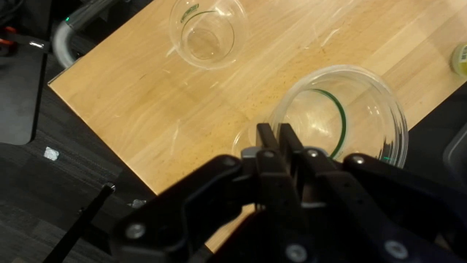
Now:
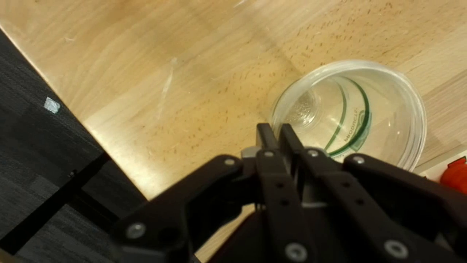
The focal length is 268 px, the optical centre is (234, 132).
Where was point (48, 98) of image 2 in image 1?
[47, 148]
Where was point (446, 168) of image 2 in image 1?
hidden
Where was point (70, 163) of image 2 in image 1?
[70, 204]
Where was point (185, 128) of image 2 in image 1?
[188, 158]
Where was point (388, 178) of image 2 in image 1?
on the gripper
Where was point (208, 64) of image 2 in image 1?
[198, 121]
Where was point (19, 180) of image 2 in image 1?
[21, 227]
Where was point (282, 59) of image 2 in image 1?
[240, 113]
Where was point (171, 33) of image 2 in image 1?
[175, 106]
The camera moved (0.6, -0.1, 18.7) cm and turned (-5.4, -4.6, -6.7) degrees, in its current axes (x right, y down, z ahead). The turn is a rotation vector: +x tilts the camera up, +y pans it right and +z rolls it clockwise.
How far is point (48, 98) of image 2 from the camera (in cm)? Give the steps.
Same point in image 1: (47, 148)
Lens distortion: small
With the camera's turn undone = (47, 148) rotated by (5.4, 4.6, 6.7) degrees = (78, 103)
Disparity in x = 78 − 48 = 30 px
Pixels from centre = 78 − 234 = -156 px
Depth = (focal length × move right − pixels from centre × move ahead) ÷ disparity = (268 × 0.6 − (-156) × 18.7) ÷ 30 = (160.8 − (-2917.2)) ÷ 30 = 3078 ÷ 30 = 102.6 cm
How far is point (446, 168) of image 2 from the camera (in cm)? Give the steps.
Same point in image 1: hidden, so can't triangulate
Depth ≈ 27.8 cm
